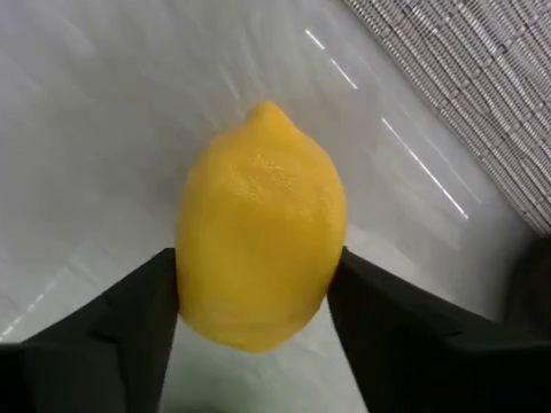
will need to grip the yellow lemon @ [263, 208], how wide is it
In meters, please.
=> 0.042 m
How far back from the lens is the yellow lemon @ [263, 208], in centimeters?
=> 9.0 cm
